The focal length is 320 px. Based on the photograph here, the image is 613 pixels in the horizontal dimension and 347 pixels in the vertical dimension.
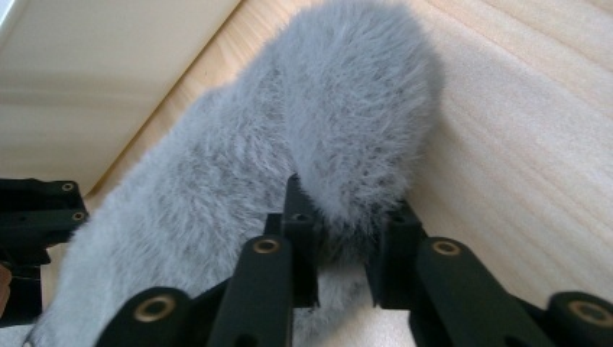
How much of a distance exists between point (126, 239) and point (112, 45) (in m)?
0.121

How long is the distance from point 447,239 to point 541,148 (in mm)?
57

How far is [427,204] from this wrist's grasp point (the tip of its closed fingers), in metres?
0.037

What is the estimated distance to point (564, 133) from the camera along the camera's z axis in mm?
99

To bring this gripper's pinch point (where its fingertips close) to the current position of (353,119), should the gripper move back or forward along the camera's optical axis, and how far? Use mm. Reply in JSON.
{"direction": "back", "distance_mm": 25}

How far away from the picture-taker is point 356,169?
0.278 ft

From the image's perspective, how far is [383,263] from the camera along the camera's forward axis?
0.252ft

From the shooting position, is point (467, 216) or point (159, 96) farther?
point (159, 96)

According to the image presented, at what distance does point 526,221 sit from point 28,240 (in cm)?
23.1

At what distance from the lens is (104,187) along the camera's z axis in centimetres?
25.7

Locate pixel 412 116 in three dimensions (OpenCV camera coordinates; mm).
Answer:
(29, -16, 87)

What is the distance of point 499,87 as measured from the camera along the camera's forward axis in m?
0.113

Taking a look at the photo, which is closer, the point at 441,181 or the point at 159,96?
the point at 441,181

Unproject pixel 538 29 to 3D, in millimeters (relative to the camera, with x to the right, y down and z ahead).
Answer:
(83, -51, 111)

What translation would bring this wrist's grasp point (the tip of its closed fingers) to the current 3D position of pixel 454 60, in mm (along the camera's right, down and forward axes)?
(51, -52, 13)

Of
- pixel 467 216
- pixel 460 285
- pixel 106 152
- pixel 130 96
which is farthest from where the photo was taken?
pixel 106 152

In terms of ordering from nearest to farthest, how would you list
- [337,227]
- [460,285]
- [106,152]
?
[460,285] < [337,227] < [106,152]

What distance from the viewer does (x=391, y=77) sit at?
8.7cm

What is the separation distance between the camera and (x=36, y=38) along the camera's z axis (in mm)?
158

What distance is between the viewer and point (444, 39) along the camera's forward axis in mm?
130

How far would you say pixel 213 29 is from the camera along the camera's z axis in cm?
21.2

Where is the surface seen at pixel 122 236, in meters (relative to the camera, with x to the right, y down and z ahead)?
(-0.076, 0.026, 0.130)

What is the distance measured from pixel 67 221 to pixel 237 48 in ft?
0.476

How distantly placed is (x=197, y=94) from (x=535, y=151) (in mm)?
196

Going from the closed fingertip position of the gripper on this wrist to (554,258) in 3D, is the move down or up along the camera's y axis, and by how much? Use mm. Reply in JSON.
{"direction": "down", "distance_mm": 19}

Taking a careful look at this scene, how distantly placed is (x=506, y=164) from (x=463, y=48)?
5.1cm

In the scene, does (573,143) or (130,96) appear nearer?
(573,143)
